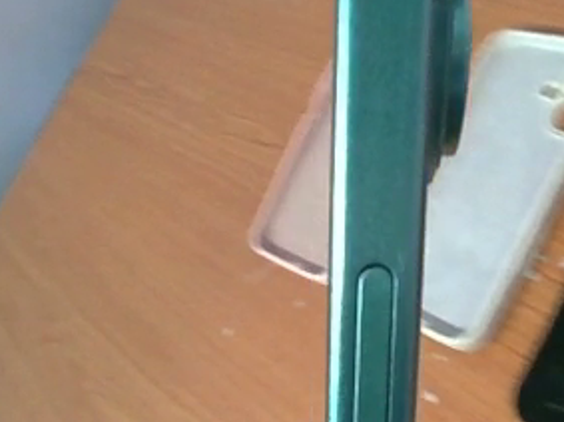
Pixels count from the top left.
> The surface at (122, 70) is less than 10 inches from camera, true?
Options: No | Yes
No
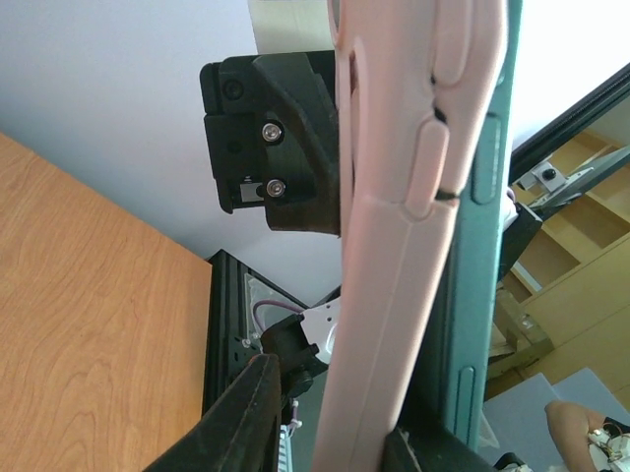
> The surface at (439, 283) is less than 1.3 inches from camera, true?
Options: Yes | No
No
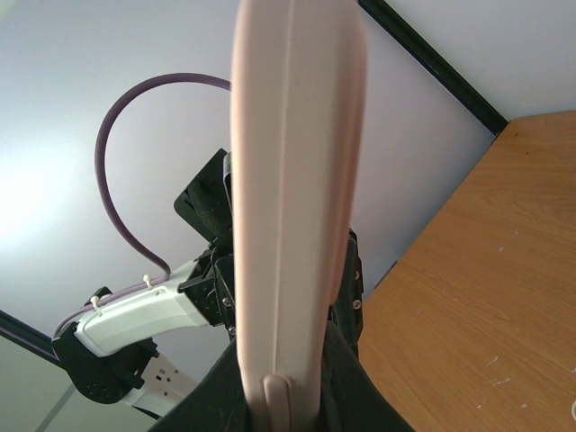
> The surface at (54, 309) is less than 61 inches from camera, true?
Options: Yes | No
Yes
